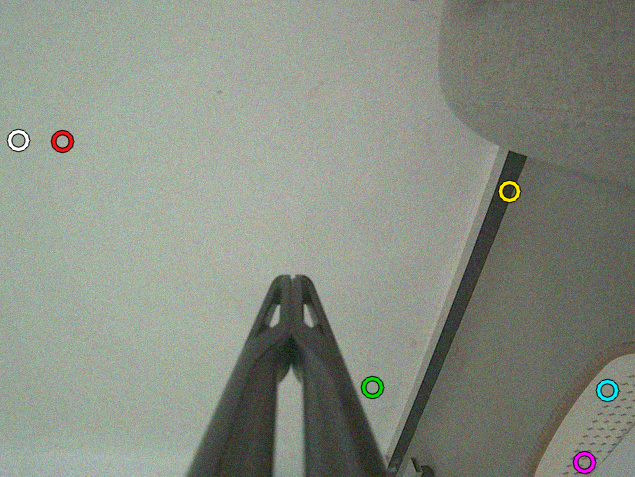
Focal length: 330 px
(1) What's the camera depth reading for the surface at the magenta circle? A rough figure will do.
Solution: 15 inches
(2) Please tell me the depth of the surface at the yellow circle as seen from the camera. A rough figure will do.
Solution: 27 inches
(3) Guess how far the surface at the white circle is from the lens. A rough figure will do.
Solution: 21 inches
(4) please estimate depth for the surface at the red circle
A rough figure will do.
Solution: 22 inches
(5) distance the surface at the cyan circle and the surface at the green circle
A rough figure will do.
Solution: 23 inches
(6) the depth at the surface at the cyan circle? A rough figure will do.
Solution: 13 inches
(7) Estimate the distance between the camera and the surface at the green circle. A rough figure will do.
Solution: 34 inches
